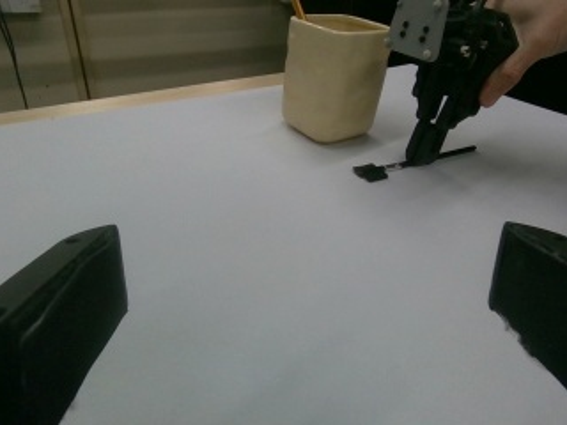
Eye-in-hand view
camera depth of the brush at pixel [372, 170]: 36 centimeters
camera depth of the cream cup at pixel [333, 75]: 35 centimeters
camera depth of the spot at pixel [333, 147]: 40 centimeters
